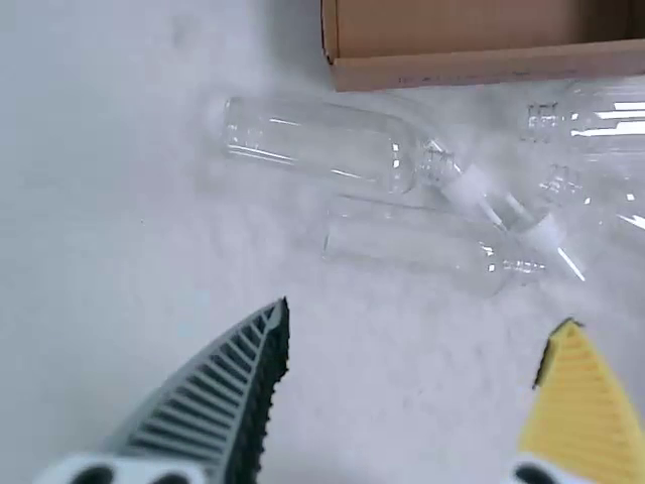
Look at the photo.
Verify: the spot at pixel 213,463 has smaller depth from the camera than the spot at pixel 479,398. (Y/N) -> Y
distance the spot at pixel 178,201 and the spot at pixel 26,306
In m, please. Roughly is fine. -> 0.11
What's the spatial distance between the spot at pixel 479,398 and the spot at pixel 604,243, in m? Roughly is fine. -> 0.11
